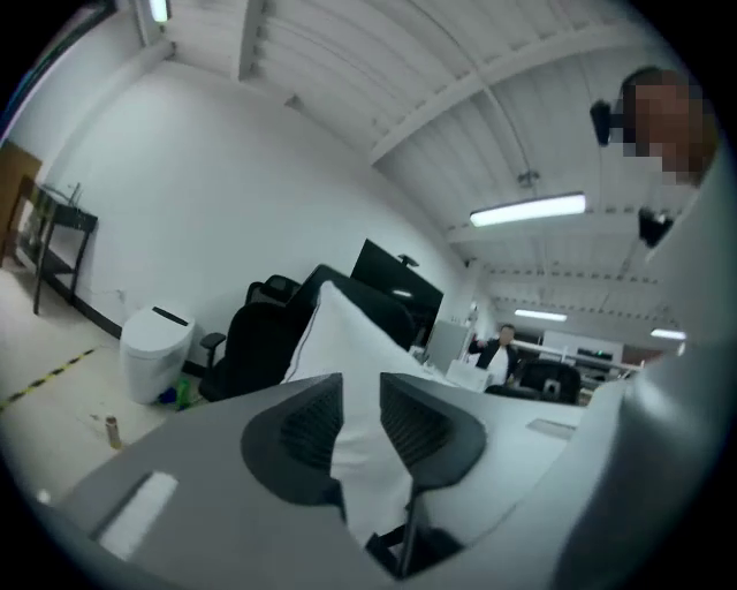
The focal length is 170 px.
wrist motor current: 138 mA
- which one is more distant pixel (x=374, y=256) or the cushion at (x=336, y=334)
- Measured from the camera, the farther of pixel (x=374, y=256) and the cushion at (x=336, y=334) is pixel (x=374, y=256).
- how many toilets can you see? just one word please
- one
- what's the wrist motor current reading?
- 138 mA
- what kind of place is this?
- an indoor workspace with white walls
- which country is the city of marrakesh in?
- marrakesh is in morocco.
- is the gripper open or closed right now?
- it's partly open, with a gap between the two fingers.
